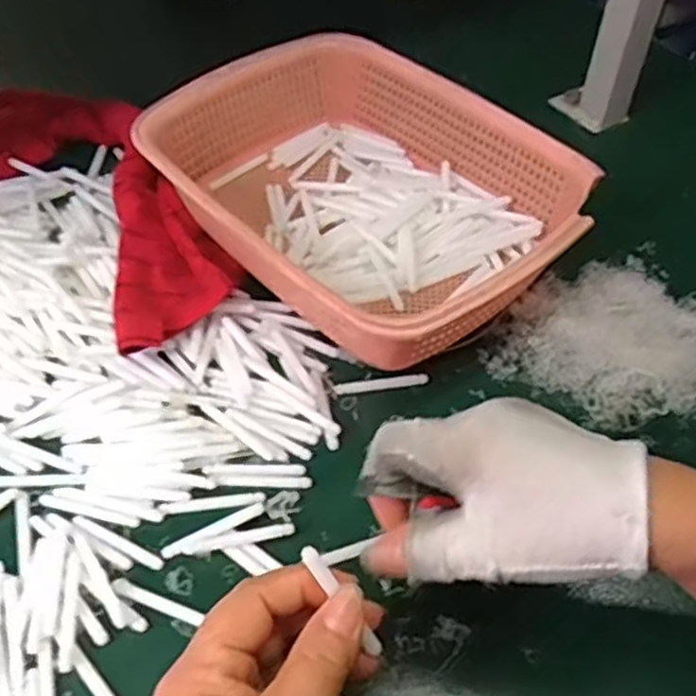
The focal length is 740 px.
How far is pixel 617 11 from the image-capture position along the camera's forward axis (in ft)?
1.827

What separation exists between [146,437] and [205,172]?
0.787 feet

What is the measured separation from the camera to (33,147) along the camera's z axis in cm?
60.4

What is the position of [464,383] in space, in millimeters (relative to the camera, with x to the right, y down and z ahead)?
(74, 23, 468)

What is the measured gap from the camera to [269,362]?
0.476 metres

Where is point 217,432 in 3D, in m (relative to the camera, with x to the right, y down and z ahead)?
(-0.078, 0.051, 0.439)

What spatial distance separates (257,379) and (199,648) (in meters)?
0.214

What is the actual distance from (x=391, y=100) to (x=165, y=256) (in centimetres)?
22.9

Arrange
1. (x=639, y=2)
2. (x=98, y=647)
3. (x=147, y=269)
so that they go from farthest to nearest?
(x=639, y=2)
(x=147, y=269)
(x=98, y=647)

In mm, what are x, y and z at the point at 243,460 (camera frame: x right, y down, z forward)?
(-61, 66, 431)

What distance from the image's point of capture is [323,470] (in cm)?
43.0

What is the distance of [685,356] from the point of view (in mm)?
462

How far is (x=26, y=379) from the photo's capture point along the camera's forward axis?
0.463 meters

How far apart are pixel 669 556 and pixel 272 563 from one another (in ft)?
0.662

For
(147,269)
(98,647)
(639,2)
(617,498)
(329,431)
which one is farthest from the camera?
(639,2)

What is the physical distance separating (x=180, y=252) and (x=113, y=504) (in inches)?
7.18

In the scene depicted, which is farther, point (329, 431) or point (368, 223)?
point (368, 223)

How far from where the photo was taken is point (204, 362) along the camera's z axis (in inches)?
18.73

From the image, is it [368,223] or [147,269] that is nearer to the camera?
[147,269]

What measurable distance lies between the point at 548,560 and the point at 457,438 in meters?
0.059

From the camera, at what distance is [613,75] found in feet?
1.948

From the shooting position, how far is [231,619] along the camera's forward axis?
0.910ft
